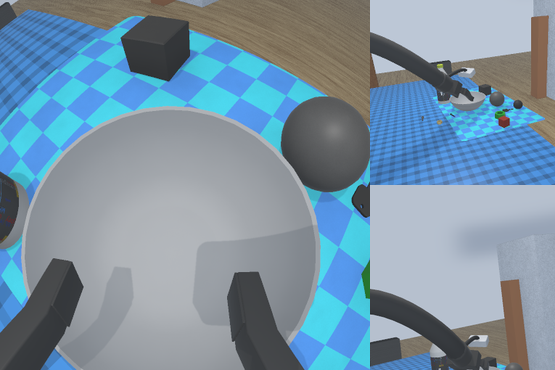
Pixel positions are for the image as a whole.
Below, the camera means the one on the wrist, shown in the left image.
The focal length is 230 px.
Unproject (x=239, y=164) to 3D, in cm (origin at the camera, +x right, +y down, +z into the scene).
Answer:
(3.5, -1.3, 14.2)

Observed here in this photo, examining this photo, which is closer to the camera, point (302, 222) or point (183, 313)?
point (302, 222)

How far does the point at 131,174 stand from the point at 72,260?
7.2 centimetres

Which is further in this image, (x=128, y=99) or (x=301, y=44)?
(x=301, y=44)

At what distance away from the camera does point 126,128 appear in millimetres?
139

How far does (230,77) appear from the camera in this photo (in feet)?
0.692

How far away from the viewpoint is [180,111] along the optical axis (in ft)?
0.435

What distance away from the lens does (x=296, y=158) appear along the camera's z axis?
13.3 centimetres

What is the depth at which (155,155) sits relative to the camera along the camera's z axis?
0.509 feet

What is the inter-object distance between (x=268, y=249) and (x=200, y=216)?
52 millimetres

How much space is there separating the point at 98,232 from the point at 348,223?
0.196 metres

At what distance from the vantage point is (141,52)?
187mm

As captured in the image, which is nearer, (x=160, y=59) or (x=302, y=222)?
(x=302, y=222)

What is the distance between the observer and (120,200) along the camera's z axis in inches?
6.25

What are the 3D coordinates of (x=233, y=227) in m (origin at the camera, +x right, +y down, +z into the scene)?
(0.033, 0.029, 0.151)

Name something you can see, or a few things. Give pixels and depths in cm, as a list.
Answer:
- bowl [170,243]: 15.2 cm
- ball [326,144]: 11.3 cm
- key [365,198]: 15.7 cm
- cube [157,46]: 17.2 cm

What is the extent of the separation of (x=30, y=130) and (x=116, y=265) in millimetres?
172

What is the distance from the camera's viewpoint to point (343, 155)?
0.361 feet
